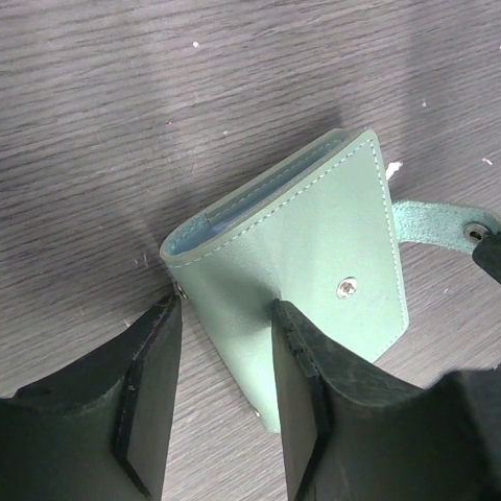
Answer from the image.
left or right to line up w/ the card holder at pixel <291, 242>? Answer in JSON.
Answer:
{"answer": "right"}
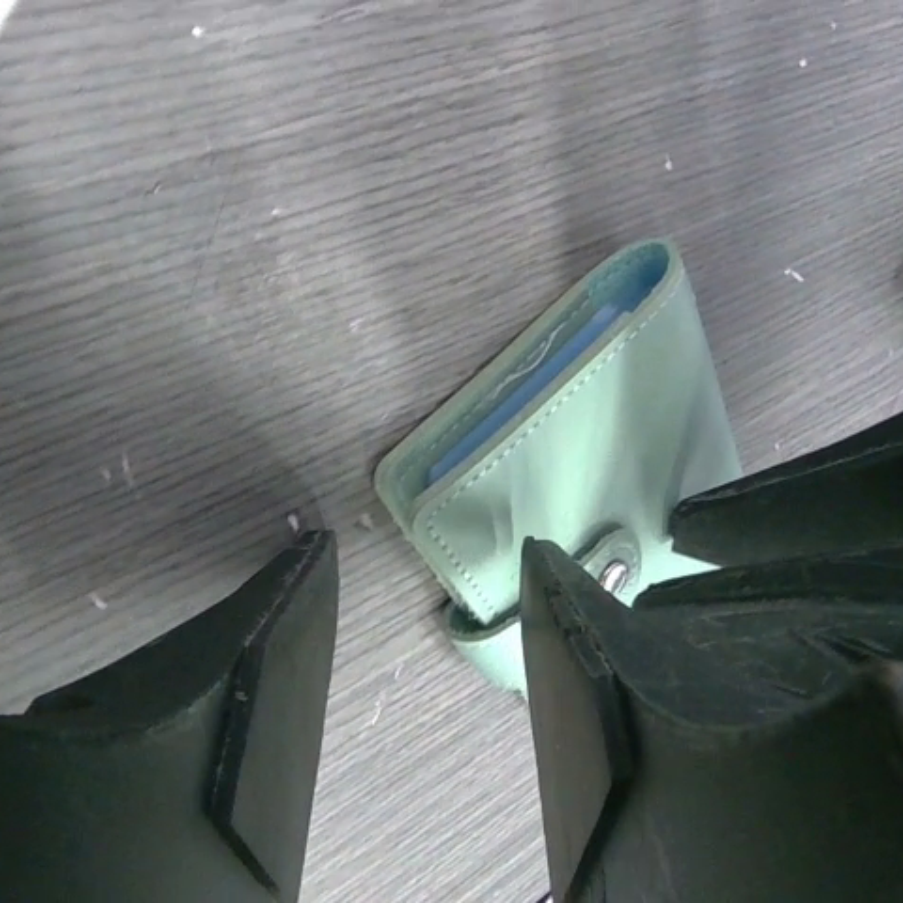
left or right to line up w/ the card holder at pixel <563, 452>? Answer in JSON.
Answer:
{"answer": "right"}
